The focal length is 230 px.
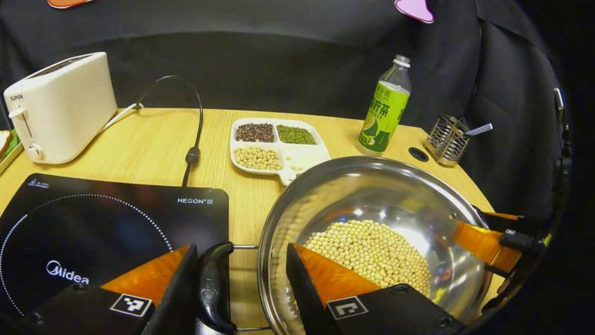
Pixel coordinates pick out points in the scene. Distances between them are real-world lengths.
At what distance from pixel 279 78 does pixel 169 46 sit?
0.291 meters

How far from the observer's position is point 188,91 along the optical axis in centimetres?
46.6

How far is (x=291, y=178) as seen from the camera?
0.902ft

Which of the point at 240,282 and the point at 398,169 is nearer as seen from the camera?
the point at 240,282

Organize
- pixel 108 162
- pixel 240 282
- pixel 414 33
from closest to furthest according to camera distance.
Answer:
pixel 240 282
pixel 108 162
pixel 414 33

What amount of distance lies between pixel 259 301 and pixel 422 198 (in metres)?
0.216

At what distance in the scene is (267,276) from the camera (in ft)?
0.369

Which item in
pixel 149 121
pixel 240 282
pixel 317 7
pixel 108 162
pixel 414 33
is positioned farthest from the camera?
pixel 414 33

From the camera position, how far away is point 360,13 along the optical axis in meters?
0.440

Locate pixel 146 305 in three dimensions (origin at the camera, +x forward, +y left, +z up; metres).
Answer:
(0.056, 0.055, -0.065)

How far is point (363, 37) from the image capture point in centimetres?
48.6

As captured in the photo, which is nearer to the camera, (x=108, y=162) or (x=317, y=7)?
(x=108, y=162)

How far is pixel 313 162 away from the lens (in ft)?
1.031

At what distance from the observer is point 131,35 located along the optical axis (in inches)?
12.56

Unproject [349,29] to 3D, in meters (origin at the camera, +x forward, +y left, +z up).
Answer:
(0.469, -0.161, 0.401)

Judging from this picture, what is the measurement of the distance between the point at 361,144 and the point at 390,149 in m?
0.077

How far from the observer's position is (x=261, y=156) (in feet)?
0.978

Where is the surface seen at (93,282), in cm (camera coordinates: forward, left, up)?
(8.2, 13.1, -9.7)

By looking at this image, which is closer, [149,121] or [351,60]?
[149,121]

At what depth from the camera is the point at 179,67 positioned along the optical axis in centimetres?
42.4

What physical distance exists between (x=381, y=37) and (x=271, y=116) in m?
0.421

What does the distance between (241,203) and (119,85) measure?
491 millimetres

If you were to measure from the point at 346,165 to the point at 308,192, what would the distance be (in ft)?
0.184
